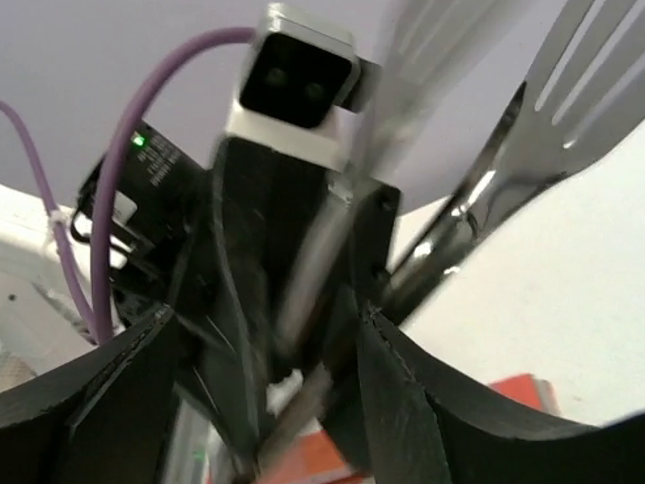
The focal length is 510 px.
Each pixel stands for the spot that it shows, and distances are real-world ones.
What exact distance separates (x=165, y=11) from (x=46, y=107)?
23.3cm

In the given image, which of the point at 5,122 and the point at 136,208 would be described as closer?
the point at 136,208

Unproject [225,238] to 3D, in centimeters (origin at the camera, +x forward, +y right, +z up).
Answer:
(18.7, -3.6, 0.1)

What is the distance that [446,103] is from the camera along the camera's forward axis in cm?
72.0

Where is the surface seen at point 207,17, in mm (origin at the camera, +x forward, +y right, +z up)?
(650, -147, 285)

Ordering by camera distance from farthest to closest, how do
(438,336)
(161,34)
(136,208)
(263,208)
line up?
(161,34), (438,336), (136,208), (263,208)

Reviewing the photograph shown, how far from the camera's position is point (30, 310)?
1.584ft

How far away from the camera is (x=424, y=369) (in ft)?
0.314

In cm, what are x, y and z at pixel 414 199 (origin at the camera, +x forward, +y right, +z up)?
(80.3, 14.0, 6.5)

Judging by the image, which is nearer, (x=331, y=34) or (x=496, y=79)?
(x=331, y=34)

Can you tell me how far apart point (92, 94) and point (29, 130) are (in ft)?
0.398

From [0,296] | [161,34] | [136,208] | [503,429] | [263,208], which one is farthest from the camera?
[161,34]

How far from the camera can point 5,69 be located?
683mm

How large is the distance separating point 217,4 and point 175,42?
0.075 metres

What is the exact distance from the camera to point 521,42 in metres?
0.674

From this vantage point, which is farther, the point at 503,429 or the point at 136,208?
the point at 136,208

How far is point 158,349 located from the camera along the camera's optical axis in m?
0.120

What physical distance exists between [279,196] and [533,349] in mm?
390

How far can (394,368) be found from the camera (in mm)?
98

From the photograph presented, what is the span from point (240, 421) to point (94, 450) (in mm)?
75

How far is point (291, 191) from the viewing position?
22.3 cm

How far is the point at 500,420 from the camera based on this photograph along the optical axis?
6.9 cm

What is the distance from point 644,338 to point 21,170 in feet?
2.747
